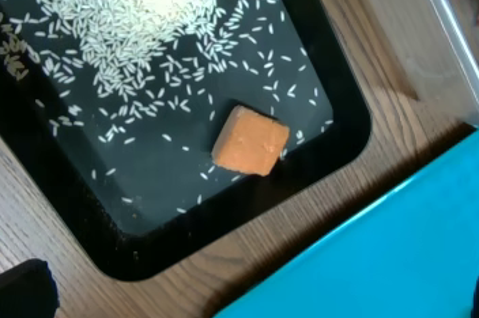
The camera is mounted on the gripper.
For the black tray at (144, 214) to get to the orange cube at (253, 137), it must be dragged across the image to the right.
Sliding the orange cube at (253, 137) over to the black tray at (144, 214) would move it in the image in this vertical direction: down.
